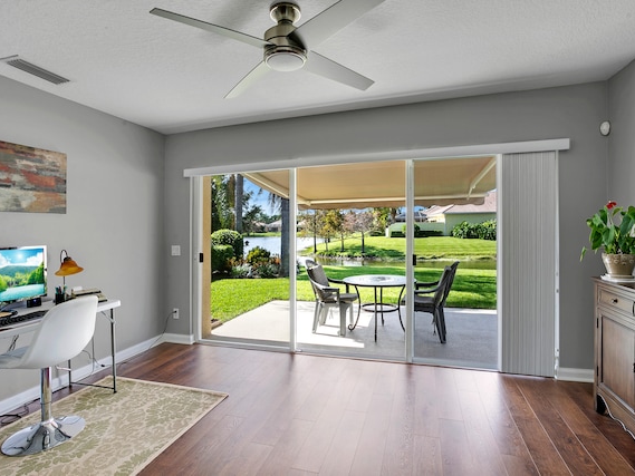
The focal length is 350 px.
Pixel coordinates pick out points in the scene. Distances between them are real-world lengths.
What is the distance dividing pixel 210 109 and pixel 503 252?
3.25 metres

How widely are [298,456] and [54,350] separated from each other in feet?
5.42

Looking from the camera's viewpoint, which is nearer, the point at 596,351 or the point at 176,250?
the point at 596,351

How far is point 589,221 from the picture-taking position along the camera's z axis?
259 cm

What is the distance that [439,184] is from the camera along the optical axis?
363 centimetres

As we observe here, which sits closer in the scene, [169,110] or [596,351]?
[596,351]

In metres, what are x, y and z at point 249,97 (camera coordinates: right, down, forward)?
(-0.65, -1.34, 3.36)

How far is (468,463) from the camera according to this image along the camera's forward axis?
2.04 m

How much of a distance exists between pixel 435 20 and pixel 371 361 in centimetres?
301

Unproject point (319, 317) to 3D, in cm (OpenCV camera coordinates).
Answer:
(3, 100, 446)

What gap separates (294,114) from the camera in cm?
382

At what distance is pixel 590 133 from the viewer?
3.09m

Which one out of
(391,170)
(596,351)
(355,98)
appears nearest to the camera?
(596,351)

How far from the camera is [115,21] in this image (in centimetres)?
213

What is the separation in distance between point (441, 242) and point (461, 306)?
2.27 feet

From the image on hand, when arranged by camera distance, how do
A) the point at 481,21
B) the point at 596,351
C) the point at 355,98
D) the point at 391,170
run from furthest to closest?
1. the point at 391,170
2. the point at 355,98
3. the point at 596,351
4. the point at 481,21

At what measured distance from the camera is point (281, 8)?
77.4 inches

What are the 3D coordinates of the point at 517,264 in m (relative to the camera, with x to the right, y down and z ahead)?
(1.85, 0.25, 3.25)

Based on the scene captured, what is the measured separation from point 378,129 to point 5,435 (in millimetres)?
3896

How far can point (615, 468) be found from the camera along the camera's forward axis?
1.99 metres

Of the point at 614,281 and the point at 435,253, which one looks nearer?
the point at 614,281

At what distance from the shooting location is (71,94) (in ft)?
10.5

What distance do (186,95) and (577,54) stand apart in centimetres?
319
